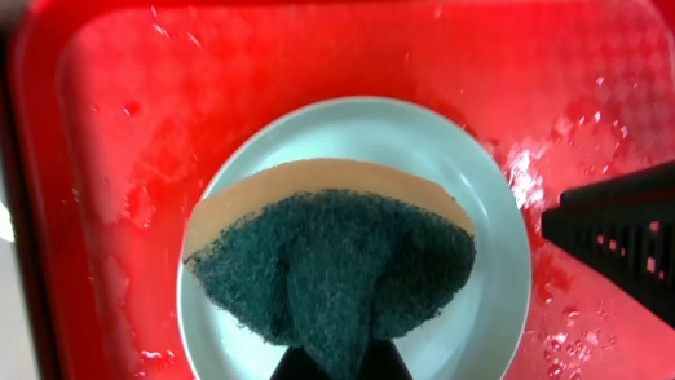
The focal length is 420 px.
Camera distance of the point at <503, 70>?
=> 10.0 inches
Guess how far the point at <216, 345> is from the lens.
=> 8.1 inches
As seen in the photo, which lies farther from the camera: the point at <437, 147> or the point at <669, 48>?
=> the point at <669, 48>
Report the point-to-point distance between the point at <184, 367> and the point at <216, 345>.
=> 0.7 inches
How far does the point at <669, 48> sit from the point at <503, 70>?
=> 5.5 inches
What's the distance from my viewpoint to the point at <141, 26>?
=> 7.9 inches
